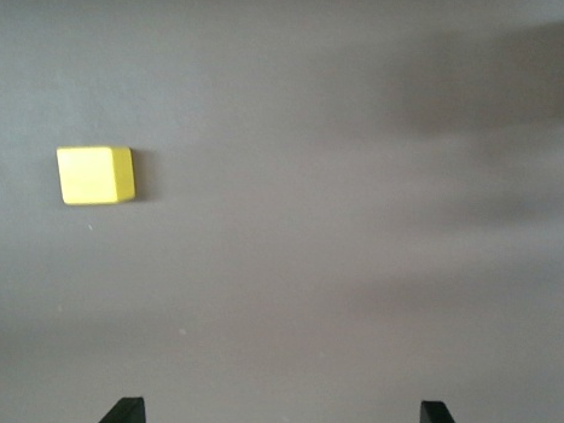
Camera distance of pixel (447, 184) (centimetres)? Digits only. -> 47.4
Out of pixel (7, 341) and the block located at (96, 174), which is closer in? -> block located at (96, 174)
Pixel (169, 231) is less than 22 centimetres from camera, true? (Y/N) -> N.
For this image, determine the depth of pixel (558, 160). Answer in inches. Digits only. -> 18.3
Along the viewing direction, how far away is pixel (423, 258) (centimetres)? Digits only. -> 48.4
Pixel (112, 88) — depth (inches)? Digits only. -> 18.7
